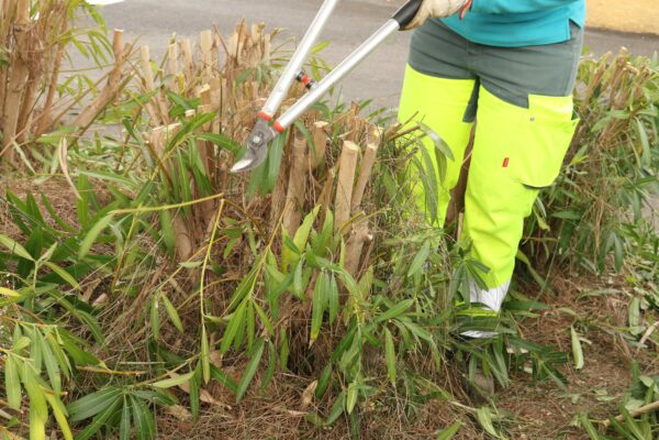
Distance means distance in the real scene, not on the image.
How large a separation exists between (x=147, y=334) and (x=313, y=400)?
1.65ft

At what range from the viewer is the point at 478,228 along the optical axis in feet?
9.68

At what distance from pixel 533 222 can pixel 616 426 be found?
88 centimetres

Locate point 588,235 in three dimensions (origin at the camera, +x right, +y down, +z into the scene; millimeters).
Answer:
(975, 60, 3314)

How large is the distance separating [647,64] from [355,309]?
1.82 meters

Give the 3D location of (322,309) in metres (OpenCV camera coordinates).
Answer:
(-0.02, 0.22, 2.15)

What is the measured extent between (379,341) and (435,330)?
311mm

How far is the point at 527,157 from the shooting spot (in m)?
2.77

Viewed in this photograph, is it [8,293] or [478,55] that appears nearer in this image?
[8,293]

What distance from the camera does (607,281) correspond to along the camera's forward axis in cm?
360

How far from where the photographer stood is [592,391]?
3.04 m

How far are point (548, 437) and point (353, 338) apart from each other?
2.94ft

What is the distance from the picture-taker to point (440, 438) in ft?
8.23

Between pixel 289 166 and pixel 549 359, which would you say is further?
pixel 549 359

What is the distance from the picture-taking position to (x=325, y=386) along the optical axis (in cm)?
244

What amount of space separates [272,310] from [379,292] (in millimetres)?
401

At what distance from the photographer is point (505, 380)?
289 cm

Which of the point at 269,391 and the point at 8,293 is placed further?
the point at 269,391

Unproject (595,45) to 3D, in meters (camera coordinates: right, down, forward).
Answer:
(2.53, -1.65, 8.35)

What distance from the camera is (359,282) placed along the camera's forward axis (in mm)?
2377

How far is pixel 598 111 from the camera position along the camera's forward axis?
327cm

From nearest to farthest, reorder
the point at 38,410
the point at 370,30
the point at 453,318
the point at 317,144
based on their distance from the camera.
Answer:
the point at 38,410 → the point at 317,144 → the point at 453,318 → the point at 370,30

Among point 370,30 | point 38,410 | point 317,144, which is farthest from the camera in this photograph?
point 370,30
